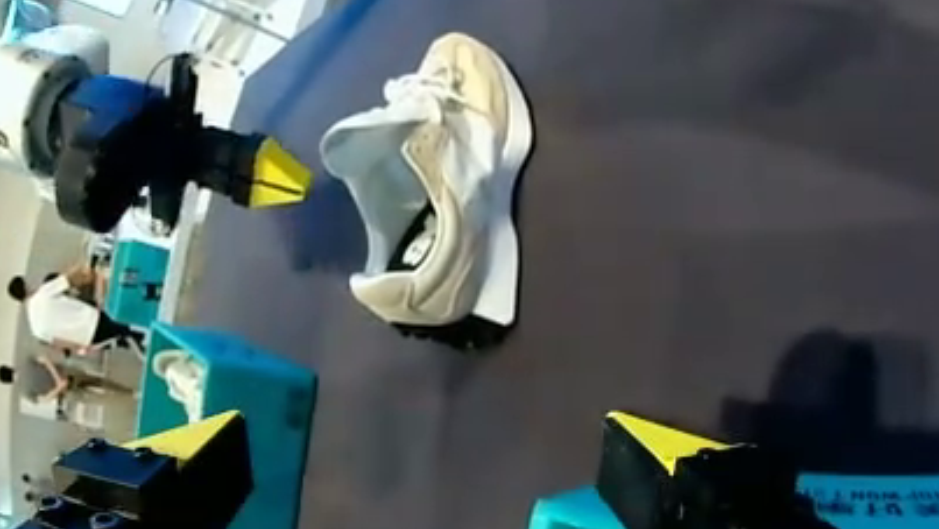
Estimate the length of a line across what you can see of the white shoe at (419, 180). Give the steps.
True span ≈ 14.1 cm
Endpoints: (343, 180), (516, 180)
Span in the image = 516 − 343 = 173 px
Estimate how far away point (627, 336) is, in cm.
30.5
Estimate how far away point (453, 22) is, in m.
0.549
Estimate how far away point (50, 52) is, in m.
0.260
